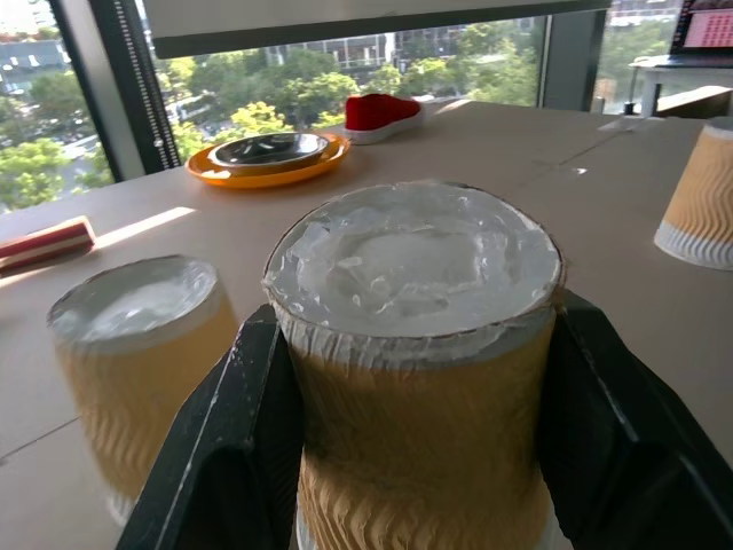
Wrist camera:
Compared with the spot at (315, 505), the spot at (128, 75) is farther from the lens by 61.7 centimetres.
Compared with the spot at (449, 383), the spot at (140, 228) is farther from the lens by 38.0 centimetres.
Compared with the spot at (423, 429), the spot at (110, 417) is farther from the lens by 7.3 centimetres.
Taking depth into account, the spot at (292, 308) and the spot at (128, 75) are 79.2 centimetres apart.
The range from the camera to the spot at (292, 308) is 7.0 centimetres.
From the spot at (315, 505) to the spot at (140, 228) it is 42.7 centimetres.
distance from the spot at (110, 417) to the spot at (449, 383) is roughly 12.1 centimetres
